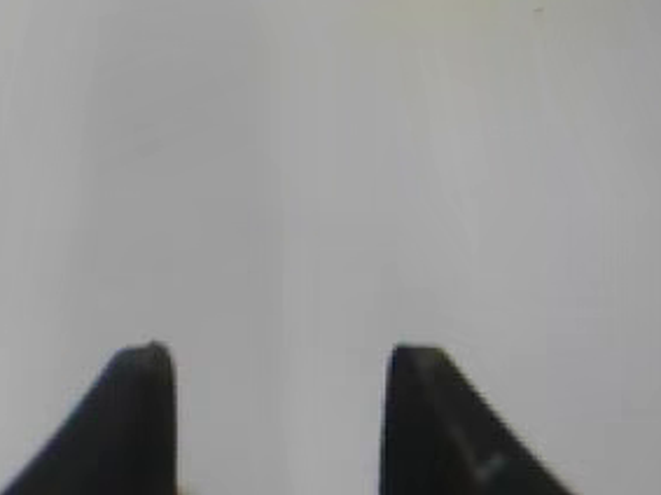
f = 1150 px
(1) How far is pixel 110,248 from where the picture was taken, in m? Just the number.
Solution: 0.343
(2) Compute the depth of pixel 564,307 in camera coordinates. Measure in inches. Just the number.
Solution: 12.9
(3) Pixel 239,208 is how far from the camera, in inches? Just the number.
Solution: 13.8
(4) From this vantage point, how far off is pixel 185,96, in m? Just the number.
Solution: 0.377
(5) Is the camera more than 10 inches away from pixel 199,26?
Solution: yes
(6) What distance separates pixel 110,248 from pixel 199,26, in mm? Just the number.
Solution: 97
